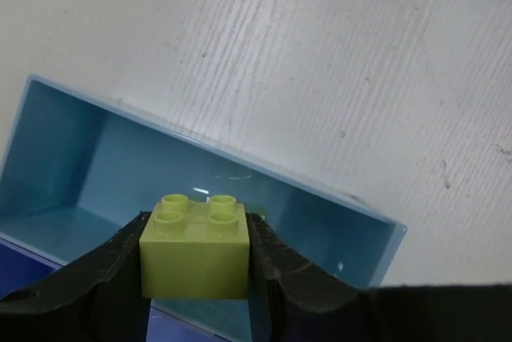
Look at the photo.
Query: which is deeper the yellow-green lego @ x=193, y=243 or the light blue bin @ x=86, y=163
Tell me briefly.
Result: Farther: the light blue bin
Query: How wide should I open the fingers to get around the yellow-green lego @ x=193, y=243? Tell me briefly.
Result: About 3.1 cm.
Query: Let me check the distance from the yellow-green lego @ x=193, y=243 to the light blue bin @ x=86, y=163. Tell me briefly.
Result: Somewhere around 14.8 cm.
